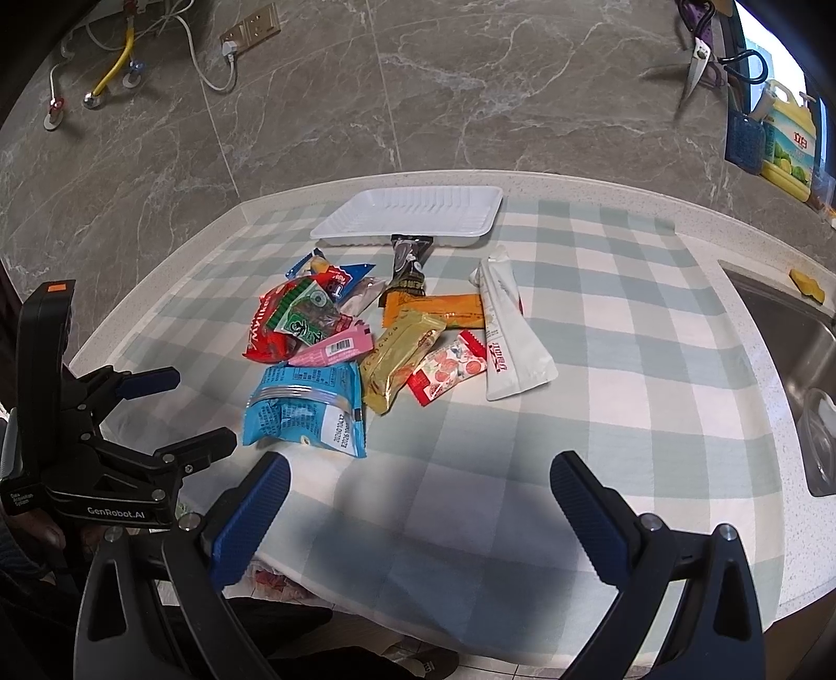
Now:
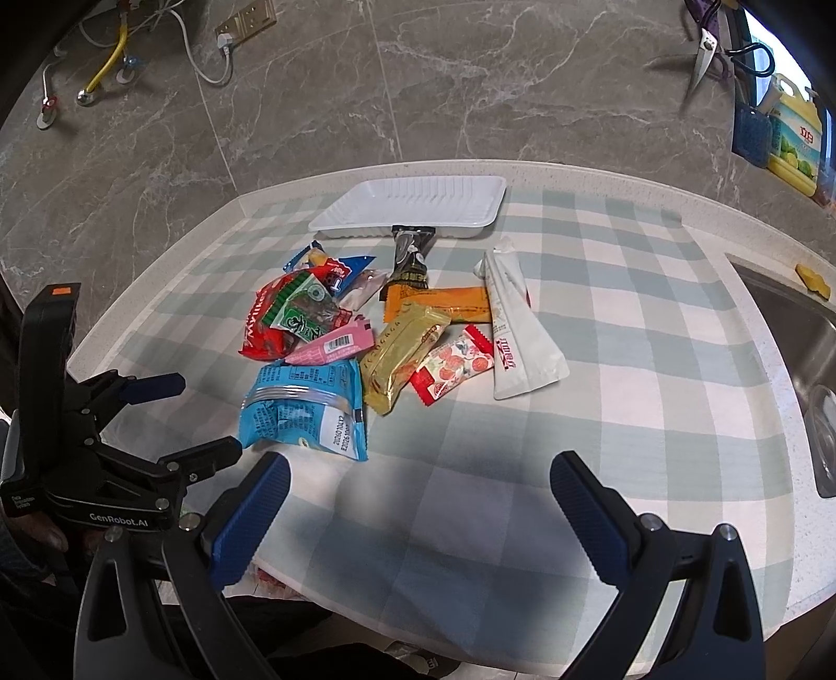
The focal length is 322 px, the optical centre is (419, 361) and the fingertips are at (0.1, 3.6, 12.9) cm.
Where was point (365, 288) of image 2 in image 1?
[365, 295]
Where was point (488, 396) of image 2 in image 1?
[481, 397]
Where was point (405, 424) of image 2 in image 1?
[402, 423]
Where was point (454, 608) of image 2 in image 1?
[447, 598]
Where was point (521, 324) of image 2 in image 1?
[513, 329]
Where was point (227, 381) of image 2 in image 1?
[228, 384]
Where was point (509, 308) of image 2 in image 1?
[501, 314]
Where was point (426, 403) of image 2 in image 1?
[422, 404]
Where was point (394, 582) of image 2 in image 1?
[389, 573]
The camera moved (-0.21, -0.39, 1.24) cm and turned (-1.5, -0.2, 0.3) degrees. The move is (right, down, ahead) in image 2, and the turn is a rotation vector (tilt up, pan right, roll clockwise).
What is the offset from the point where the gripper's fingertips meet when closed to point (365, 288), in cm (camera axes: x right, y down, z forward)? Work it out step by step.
In image 1: (365, 295)
Lens distortion: small
Corrected for the turn = (365, 295) rotated by (1.5, 0.2, -0.3) degrees = (365, 286)
Parallax in y = 286 - 288 = -2 px, too small to triangulate
Estimated depth ~ 32.3 cm
Right of the camera ~ -5.6 cm
Down from the camera ~ -7.5 cm
From the fingertips = (right, down, depth) - fingertips = (-5.6, -7.5, 32.3) - (0.1, 3.6, 12.9) = (-5.7, -11.1, 19.4) cm
Between the fingers? no
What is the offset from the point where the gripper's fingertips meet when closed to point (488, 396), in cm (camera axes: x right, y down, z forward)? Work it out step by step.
In image 1: (481, 397)
Lens distortion: small
Corrected for the turn = (481, 397) rotated by (1.5, 0.2, -0.3) degrees = (482, 388)
Parallax in y = 388 - 396 = -8 px, too small to triangulate
Estimated depth ~ 22.6 cm
Right of the camera ~ 5.0 cm
Down from the camera ~ 2.6 cm
From the fingertips = (right, down, depth) - fingertips = (5.0, 2.6, 22.6) - (0.1, 3.6, 12.9) = (4.9, -1.0, 9.7) cm
Between the fingers? no
